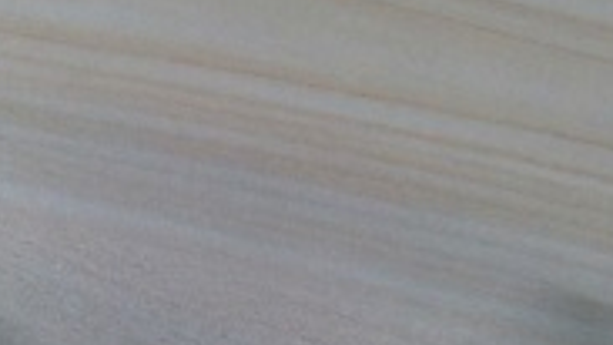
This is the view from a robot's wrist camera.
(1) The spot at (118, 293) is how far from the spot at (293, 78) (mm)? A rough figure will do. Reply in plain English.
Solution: Around 49 mm, point to point.
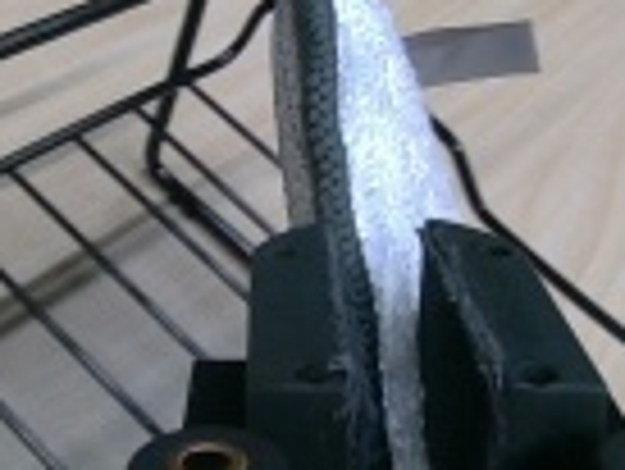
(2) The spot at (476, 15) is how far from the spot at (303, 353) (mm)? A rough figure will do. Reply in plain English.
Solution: Around 292 mm, point to point.
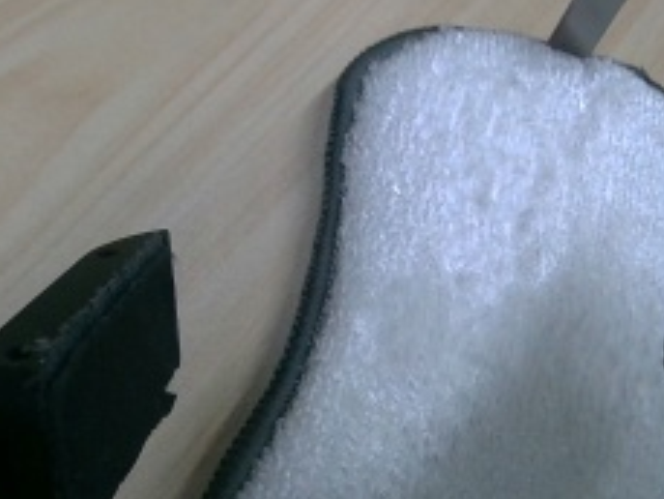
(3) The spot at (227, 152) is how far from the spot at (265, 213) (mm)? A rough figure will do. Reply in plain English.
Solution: Around 18 mm, point to point.
